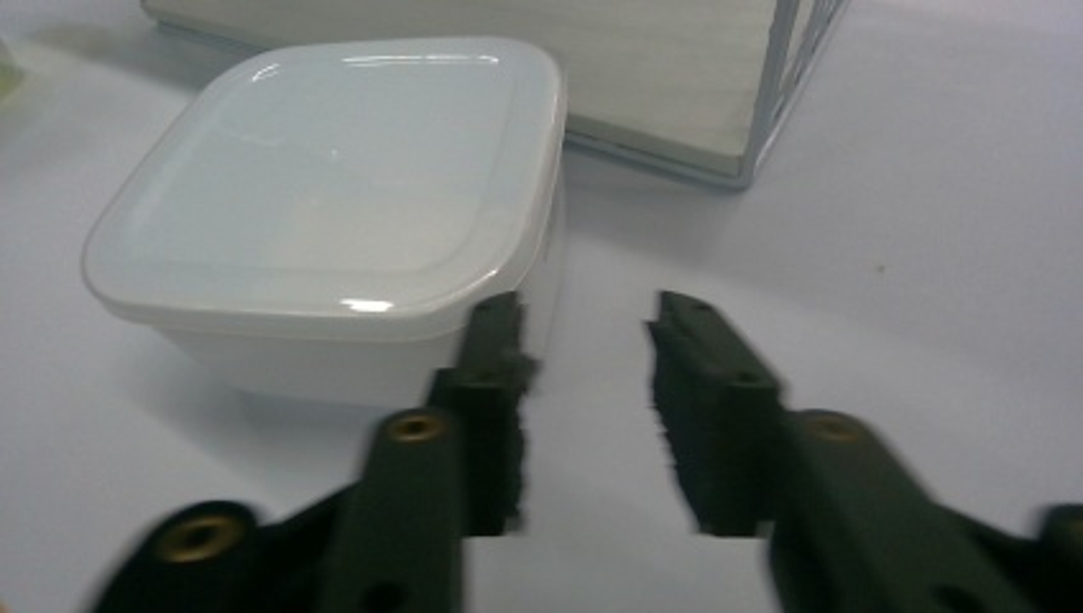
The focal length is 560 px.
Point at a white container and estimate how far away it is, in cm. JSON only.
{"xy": [340, 203], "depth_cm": 14.9}
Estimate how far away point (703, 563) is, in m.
0.145
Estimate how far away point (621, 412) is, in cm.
17.2
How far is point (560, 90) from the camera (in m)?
0.166
